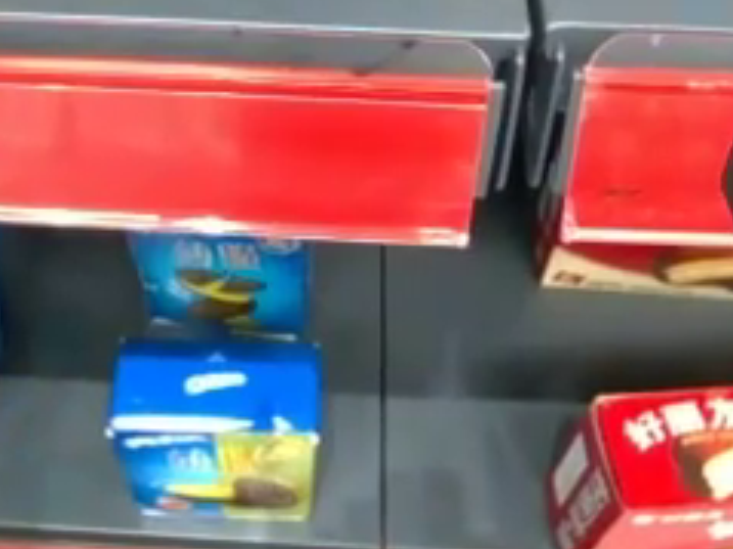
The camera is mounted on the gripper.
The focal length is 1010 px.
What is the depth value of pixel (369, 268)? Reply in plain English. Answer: From the viewpoint of this photo, pixel (369, 268) is 64.4 centimeters away.
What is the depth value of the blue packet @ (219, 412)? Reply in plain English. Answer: From the viewpoint of this photo, the blue packet @ (219, 412) is 46.3 centimeters away.
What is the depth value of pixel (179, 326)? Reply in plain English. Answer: From the viewpoint of this photo, pixel (179, 326) is 60.0 centimeters away.
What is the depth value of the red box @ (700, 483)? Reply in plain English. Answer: From the viewpoint of this photo, the red box @ (700, 483) is 48.3 centimeters away.
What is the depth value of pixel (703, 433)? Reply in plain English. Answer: From the viewpoint of this photo, pixel (703, 433) is 49.3 centimeters away.
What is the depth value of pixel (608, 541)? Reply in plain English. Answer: From the viewpoint of this photo, pixel (608, 541) is 51.2 centimeters away.
